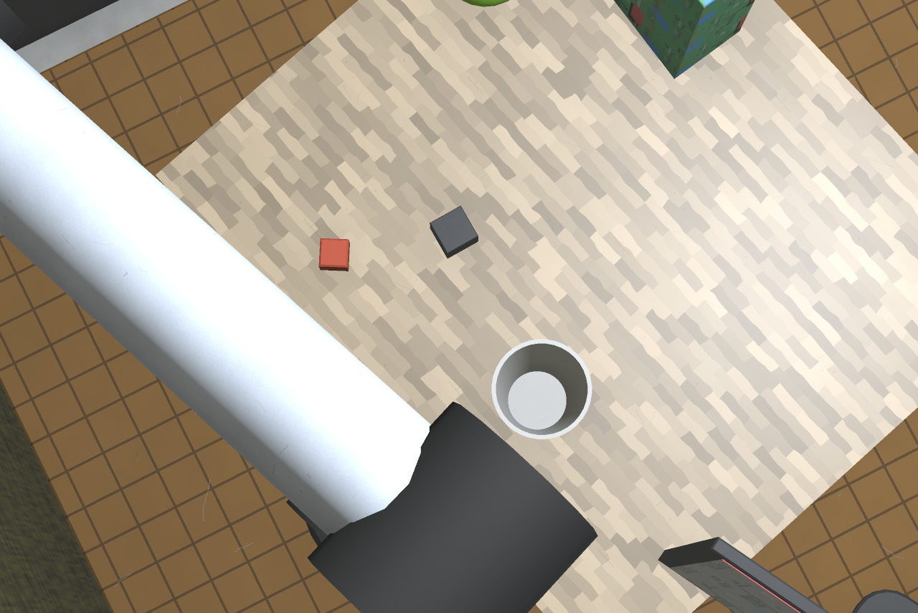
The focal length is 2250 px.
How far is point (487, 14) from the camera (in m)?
1.69
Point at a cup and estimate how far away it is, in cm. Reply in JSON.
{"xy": [541, 389], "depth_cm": 164.9}
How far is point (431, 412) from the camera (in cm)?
165.1
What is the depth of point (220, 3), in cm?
169.3
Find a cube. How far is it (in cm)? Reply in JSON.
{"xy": [454, 232], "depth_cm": 164.2}
